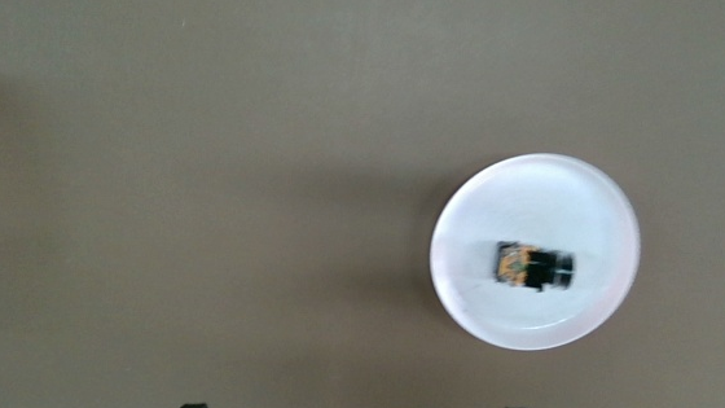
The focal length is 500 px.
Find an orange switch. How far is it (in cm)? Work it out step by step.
Pixel: (536, 267)
Opposite edges: (498, 260), (571, 276)
Apparent size = sqrt((571 - 498)^2 + (276 - 260)^2) = 75 px
True size: about 6.6 cm
Distance from the camera = focal length * true size / apparent size = 500 * 6.6 / 75 = 44.0 cm
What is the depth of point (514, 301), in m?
0.48
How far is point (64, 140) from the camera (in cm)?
46.4
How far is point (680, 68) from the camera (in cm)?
42.4
